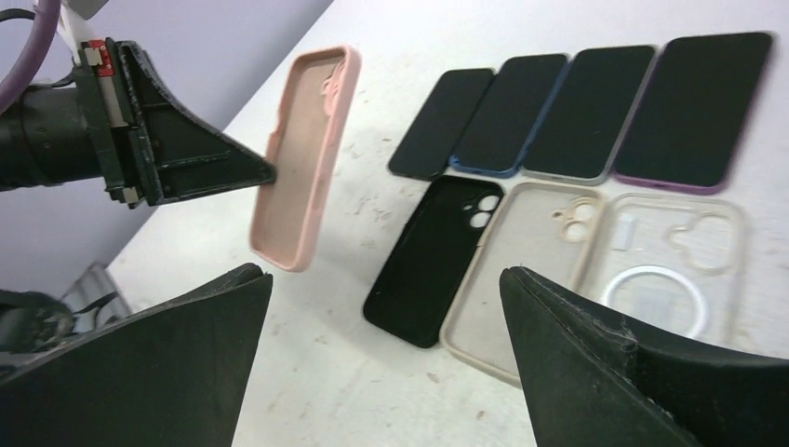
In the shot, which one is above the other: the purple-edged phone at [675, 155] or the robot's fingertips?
the purple-edged phone at [675, 155]
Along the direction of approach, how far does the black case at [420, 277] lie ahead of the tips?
10.1 cm
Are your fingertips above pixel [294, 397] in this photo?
yes
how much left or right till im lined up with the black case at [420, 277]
right by 2.7 cm
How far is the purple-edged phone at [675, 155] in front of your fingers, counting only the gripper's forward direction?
13.6 cm
